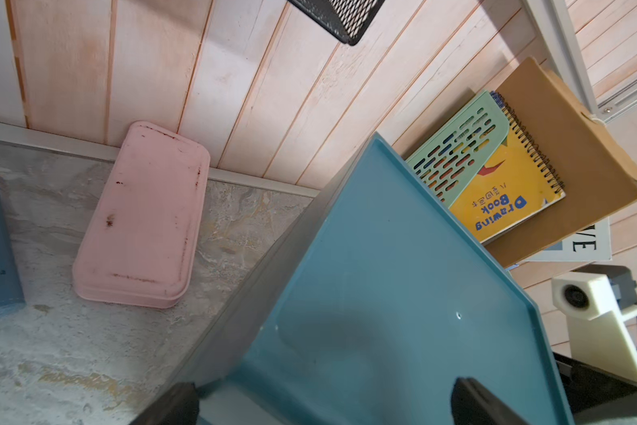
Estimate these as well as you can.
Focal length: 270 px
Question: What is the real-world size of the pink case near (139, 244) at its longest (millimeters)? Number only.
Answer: 196

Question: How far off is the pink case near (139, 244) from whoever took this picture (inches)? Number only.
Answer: 10.0

